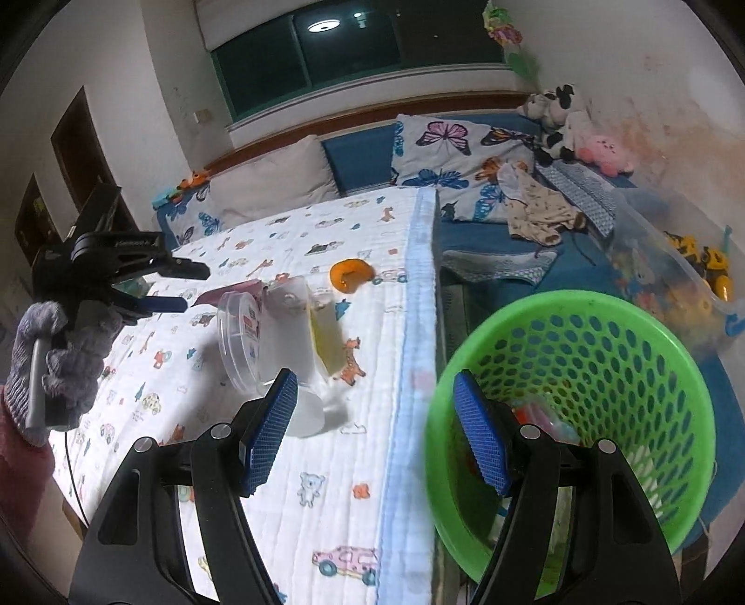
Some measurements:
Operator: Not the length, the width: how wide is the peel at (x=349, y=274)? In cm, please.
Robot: 4.9 centimetres
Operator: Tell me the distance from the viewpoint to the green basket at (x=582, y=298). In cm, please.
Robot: 22.3 centimetres
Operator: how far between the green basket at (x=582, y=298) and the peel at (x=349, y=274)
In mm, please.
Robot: 248 millimetres
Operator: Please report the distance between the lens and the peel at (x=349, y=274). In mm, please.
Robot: 320 millimetres
